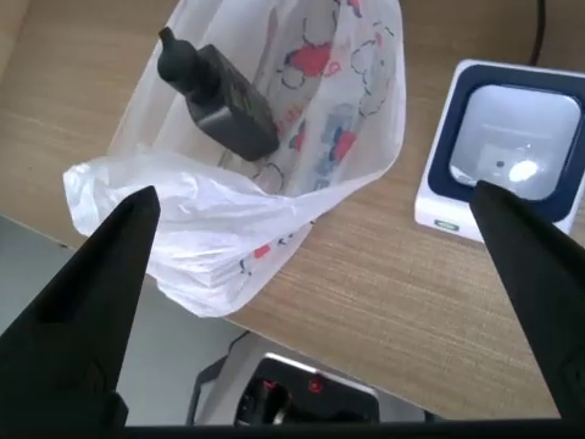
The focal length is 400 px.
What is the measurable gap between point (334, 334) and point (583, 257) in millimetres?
272

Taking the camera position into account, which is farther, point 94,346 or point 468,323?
point 468,323

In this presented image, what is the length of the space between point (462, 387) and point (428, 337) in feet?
0.138

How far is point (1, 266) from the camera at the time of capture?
150.0 centimetres

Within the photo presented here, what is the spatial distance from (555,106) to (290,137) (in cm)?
21.0

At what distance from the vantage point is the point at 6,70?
21.75 inches

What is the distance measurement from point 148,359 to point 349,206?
3.667 ft

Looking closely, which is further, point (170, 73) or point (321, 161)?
point (321, 161)

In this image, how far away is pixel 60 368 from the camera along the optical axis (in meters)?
0.065

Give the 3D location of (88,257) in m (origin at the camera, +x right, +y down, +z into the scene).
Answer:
(-0.045, 0.009, 0.086)

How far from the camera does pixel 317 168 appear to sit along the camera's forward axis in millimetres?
359

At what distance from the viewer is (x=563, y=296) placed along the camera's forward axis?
0.081 meters

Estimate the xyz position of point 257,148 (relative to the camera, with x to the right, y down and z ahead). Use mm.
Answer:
(-32, -65, 362)

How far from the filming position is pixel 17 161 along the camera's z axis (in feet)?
1.692

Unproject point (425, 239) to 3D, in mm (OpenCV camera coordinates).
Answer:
(108, 16, 327)

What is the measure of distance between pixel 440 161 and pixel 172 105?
0.223 meters

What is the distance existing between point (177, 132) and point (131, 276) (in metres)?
0.277

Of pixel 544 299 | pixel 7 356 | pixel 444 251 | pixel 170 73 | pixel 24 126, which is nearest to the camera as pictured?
pixel 7 356

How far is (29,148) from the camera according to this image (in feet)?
1.678

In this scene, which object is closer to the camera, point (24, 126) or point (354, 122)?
point (354, 122)

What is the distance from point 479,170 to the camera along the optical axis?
26.7 centimetres

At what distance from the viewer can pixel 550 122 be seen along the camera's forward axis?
0.831 feet

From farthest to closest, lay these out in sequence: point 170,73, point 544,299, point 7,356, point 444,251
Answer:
1. point 444,251
2. point 170,73
3. point 544,299
4. point 7,356
